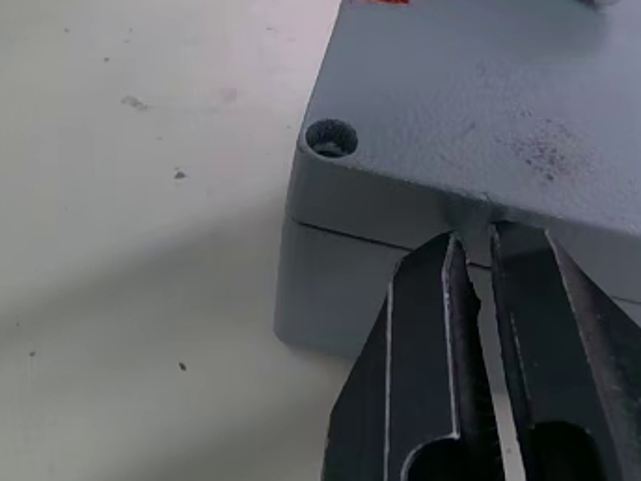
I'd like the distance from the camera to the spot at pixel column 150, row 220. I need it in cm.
14.6
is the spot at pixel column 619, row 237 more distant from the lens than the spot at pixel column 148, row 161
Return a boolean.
False
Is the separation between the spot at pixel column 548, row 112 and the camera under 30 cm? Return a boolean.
True
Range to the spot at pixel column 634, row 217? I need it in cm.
9.8
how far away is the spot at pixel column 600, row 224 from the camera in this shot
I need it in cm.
9.7
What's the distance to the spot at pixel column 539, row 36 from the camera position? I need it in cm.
11.7
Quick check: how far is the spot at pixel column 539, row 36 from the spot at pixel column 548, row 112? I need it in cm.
1.7
